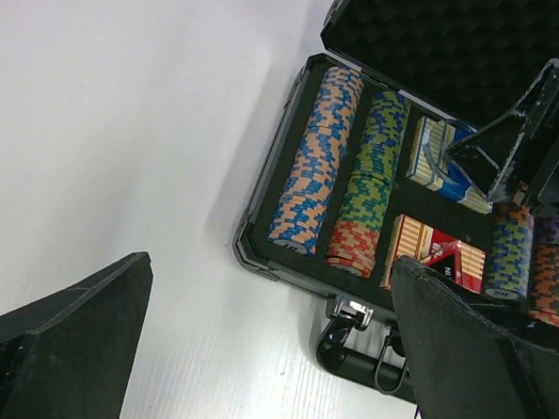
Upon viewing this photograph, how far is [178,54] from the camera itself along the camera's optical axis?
39.8 cm

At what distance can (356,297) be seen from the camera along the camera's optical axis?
1.099 ft

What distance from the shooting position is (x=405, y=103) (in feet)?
1.272

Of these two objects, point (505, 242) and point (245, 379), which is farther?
point (505, 242)

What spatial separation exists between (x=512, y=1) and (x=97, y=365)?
381 millimetres

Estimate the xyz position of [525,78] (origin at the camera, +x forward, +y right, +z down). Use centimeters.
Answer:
(38.4, 22.3, -11.9)

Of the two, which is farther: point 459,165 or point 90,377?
point 459,165

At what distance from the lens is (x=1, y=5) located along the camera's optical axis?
35.5 centimetres

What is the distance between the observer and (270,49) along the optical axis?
0.434m

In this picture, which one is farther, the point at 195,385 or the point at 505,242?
the point at 505,242

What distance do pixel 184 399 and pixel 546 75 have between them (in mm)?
342

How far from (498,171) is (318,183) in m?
0.134

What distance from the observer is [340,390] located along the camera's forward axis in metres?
0.364

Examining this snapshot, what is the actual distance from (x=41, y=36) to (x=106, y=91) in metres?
0.074

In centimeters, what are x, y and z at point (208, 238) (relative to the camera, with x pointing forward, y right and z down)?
(36.1, -6.2, 2.5)

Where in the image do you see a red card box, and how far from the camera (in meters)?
[431, 250], 0.360 meters

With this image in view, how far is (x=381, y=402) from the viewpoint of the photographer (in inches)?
14.68

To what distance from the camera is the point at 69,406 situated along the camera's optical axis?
9.0cm
